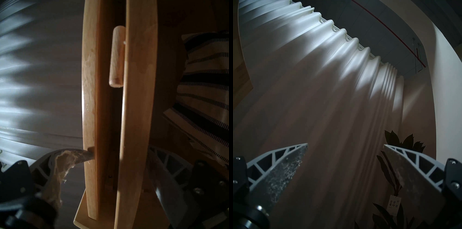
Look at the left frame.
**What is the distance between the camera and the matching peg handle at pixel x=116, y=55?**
Maybe 6.3 cm.

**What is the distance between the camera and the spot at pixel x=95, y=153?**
Maybe 10.5 cm.

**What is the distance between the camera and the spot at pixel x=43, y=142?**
Maybe 103.9 cm.

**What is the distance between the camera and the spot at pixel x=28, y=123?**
Maybe 104.3 cm.

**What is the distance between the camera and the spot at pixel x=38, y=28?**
Maybe 81.1 cm.

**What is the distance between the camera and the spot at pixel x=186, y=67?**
Maybe 16.8 cm.

